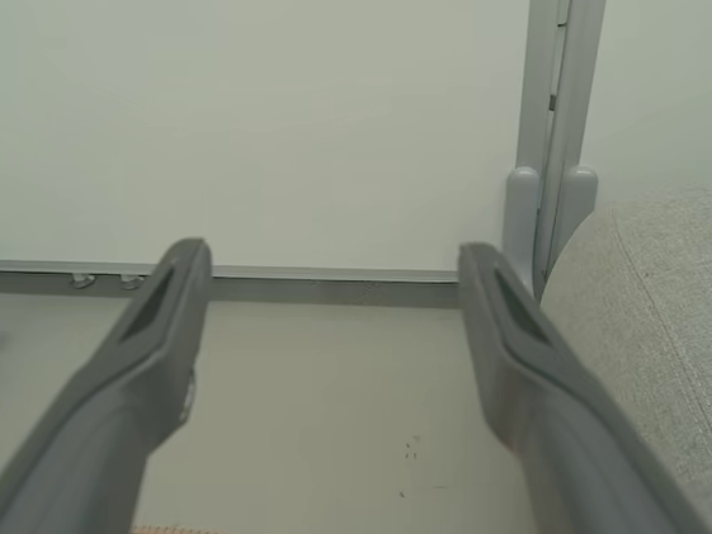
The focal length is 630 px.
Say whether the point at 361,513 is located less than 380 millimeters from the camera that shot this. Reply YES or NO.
NO.
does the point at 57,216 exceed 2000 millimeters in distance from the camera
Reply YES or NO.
NO.
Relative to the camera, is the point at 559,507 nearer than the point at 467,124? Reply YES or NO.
YES.
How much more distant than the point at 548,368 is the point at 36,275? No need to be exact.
Approx. 957 millimeters.
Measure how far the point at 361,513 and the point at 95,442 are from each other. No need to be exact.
Approx. 634 millimeters.
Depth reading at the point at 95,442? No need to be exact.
Approx. 73 millimeters.
